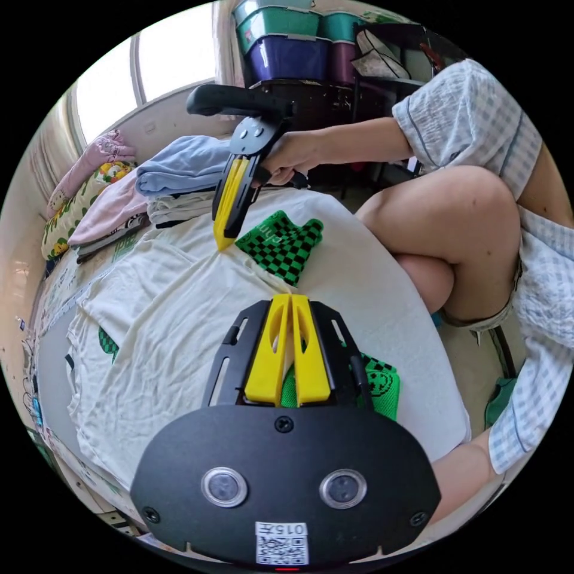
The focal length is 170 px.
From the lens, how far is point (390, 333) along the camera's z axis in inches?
7.43

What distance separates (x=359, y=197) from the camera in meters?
1.421

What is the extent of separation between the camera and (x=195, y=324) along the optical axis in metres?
0.202

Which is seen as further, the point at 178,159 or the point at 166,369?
the point at 178,159

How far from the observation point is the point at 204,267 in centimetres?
25.0

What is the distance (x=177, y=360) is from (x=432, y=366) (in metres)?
0.338

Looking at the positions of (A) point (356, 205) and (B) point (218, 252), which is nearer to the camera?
(B) point (218, 252)

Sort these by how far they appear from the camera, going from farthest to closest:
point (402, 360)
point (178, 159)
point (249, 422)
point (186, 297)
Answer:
point (178, 159), point (186, 297), point (402, 360), point (249, 422)

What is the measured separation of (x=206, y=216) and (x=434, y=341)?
48.1cm

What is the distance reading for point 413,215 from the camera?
7.60 inches

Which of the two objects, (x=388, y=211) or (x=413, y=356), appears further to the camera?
(x=388, y=211)

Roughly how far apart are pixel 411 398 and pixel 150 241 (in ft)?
1.809

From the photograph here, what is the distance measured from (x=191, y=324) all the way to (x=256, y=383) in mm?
181

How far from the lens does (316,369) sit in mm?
71

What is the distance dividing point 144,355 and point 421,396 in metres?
0.384

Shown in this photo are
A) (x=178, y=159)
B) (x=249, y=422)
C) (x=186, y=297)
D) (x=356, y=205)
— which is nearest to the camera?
(x=249, y=422)

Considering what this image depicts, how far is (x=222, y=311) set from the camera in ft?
0.692

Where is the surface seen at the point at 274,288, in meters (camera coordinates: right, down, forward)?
(-0.021, -0.006, 0.224)

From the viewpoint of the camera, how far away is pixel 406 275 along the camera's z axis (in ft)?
0.750

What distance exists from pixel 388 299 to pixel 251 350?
207mm

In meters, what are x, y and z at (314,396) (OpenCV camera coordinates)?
(0.010, 0.042, 0.060)

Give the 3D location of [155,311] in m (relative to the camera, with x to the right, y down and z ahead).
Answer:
(-0.213, 0.028, 0.214)

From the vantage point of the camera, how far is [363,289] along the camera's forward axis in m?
0.220
